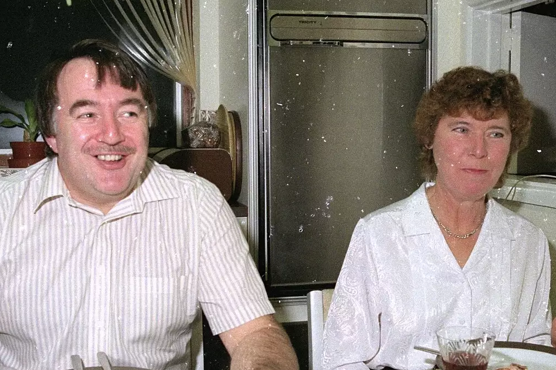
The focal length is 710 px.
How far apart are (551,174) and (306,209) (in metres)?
0.96

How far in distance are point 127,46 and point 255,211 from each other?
120 cm

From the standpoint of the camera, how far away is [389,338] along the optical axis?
1716 mm

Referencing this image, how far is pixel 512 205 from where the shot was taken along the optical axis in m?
2.75

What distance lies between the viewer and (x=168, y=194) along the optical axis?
1.62 m

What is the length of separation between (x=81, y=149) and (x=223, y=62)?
202cm

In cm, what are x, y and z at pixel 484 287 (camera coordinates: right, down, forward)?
(51, 25, 178)

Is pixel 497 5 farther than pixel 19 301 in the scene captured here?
Yes

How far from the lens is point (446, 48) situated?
10.3 ft

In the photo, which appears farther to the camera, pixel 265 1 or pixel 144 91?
pixel 265 1

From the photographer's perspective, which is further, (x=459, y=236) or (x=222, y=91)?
(x=222, y=91)

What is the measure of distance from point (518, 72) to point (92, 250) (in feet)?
6.63

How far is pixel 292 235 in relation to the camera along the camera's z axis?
9.87 feet

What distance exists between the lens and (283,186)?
2982 mm

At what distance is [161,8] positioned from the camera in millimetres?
3500

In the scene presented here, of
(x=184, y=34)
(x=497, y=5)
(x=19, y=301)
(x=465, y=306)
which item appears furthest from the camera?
(x=184, y=34)

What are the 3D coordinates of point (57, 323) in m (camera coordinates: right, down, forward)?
(-0.48, 0.30, 1.50)

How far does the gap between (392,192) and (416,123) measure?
3.70 ft

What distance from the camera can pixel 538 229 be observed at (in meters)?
1.88

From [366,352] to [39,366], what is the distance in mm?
753

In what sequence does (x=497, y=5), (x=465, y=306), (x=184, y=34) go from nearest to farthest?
(x=465, y=306), (x=497, y=5), (x=184, y=34)

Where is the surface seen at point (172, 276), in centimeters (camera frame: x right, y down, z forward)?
(-23, 20, 156)

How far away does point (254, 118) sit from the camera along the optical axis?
9.62ft
